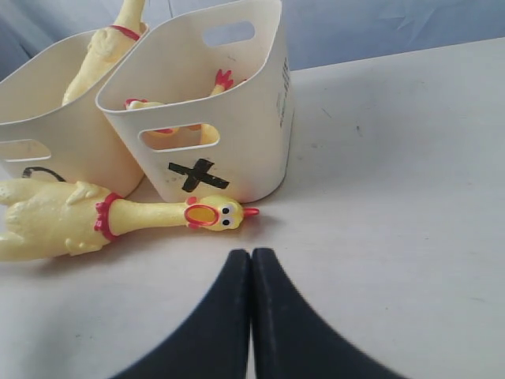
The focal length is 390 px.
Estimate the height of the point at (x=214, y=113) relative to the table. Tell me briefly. Its height is 12.8 centimeters.
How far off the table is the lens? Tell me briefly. It's 28.9 centimeters up.
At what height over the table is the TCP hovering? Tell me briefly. The drop is 19.1 centimeters.
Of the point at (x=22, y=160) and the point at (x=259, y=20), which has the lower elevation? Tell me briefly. The point at (x=22, y=160) is lower.
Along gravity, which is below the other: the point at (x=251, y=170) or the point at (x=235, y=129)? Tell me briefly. It's the point at (x=251, y=170).
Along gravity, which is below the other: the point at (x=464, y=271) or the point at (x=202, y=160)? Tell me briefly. The point at (x=464, y=271) is lower.
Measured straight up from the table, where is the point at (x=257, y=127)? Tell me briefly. Its height is 9.4 centimeters.
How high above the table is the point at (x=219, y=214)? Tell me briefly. Its height is 3.5 centimeters.
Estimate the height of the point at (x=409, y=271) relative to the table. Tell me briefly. It's 0.0 centimeters up.
